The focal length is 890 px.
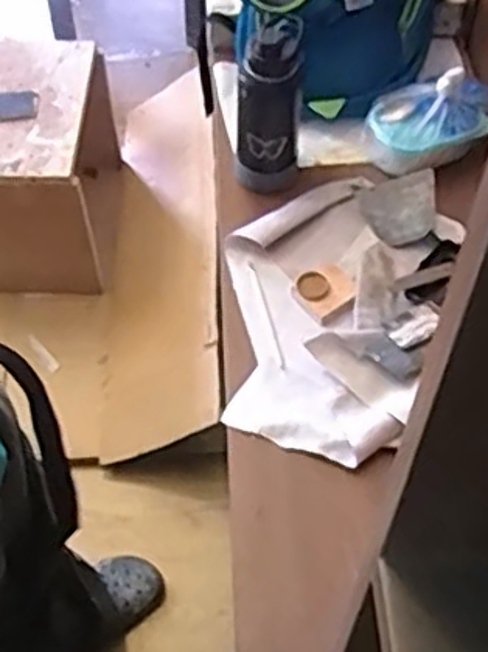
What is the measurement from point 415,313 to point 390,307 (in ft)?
0.107

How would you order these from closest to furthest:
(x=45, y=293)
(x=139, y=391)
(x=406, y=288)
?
(x=406, y=288) → (x=139, y=391) → (x=45, y=293)

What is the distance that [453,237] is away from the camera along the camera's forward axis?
120.3 centimetres

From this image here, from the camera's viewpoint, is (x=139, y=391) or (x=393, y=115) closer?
(x=393, y=115)

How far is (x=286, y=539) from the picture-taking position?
3.379 feet

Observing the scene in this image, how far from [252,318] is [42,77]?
0.632m

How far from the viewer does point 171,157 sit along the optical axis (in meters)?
1.748

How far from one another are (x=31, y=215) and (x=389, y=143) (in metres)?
0.589

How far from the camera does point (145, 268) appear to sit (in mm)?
1591

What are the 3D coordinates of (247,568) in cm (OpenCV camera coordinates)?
(0.4, 27.7, 101.8)

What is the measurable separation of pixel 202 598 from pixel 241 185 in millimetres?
616

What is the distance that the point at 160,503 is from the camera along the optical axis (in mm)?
1422

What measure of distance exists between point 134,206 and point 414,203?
64.9 centimetres

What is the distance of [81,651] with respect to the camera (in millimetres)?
1132

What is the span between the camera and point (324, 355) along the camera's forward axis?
1.116m

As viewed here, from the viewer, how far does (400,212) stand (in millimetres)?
1229

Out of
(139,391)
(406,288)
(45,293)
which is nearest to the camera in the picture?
(406,288)

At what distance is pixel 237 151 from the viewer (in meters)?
1.298

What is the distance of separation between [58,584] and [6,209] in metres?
0.636

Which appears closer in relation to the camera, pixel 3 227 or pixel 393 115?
pixel 393 115

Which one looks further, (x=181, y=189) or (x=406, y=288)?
(x=181, y=189)

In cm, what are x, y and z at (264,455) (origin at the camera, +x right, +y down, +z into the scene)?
(2.4, 15.4, 106.4)

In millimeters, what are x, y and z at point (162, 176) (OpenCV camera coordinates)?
(-155, -283, 1666)
